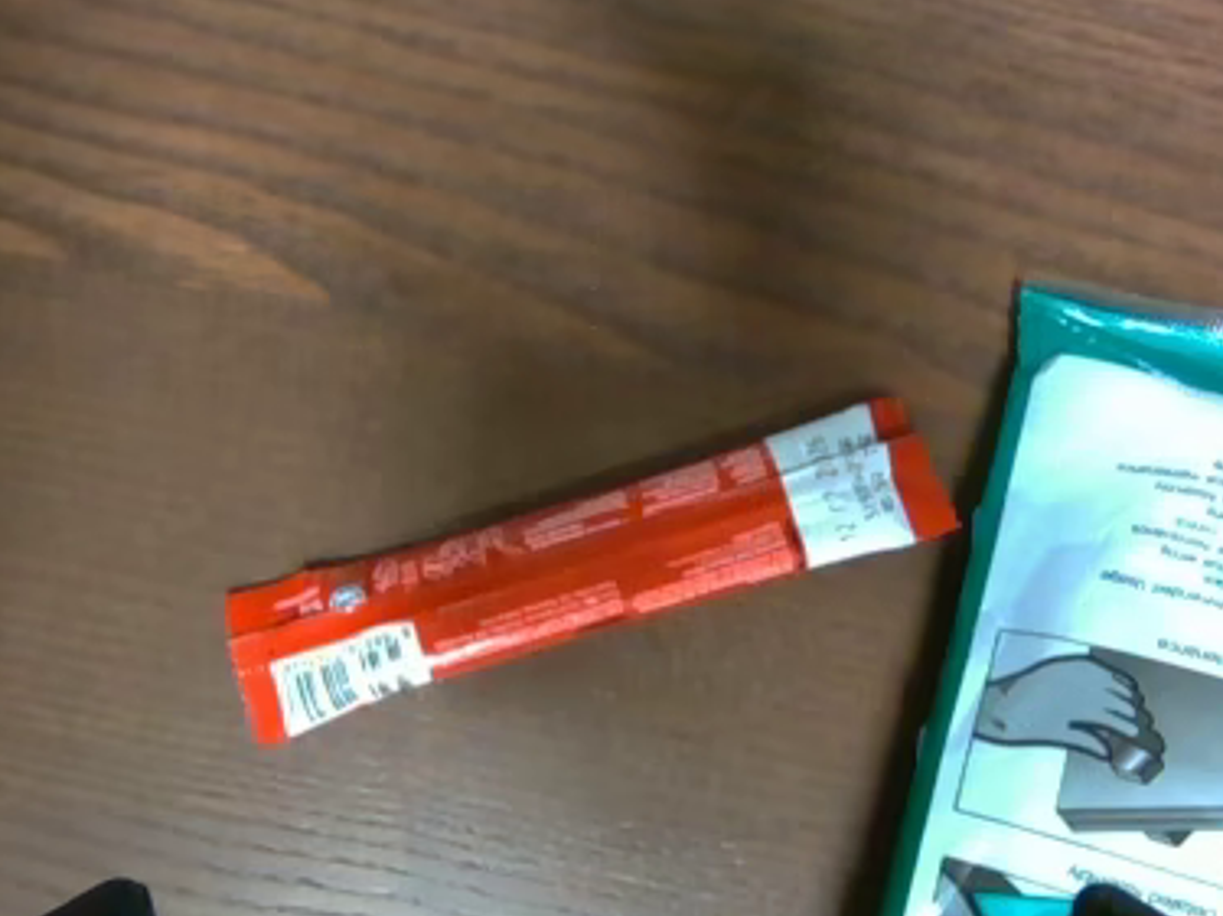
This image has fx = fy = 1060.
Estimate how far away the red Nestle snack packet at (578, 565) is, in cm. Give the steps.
Physical size ≈ 15.7 cm
Opposite edges: (239, 672), (926, 457)
Size in pixels = √((926 - 239)² + (672 - 457)²) = 720 px
Depth = focal length × physical size / size in pixels = 1060 × 15.7 / 720 = 23.1 cm
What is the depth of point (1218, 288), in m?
0.246
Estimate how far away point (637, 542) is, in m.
0.229
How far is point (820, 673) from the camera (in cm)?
23.5
